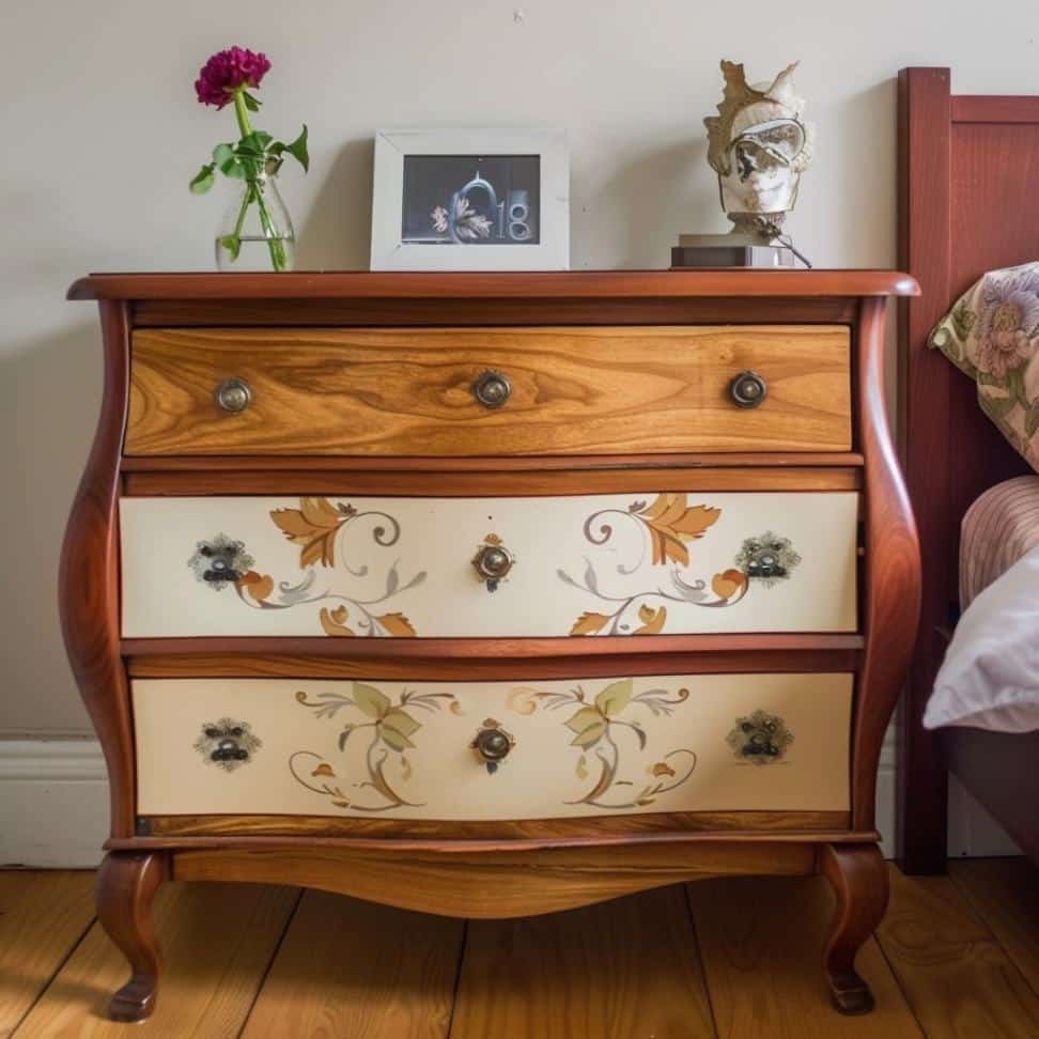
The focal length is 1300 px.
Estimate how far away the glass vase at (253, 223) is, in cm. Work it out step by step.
Opposite edges: (273, 173), (273, 270)
True size ≈ 12.1 cm
Apparent size = 270 - 173 = 97 px
Depth = focal length × true size / apparent size = 1300 × 12.1 / 97 = 162.2 cm
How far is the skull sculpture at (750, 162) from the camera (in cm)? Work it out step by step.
Opposite edges: (739, 62), (739, 234)
True size ≈ 21.2 cm
Apparent size = 234 - 62 = 172 px
Depth = focal length × true size / apparent size = 1300 × 21.2 / 172 = 160.2 cm
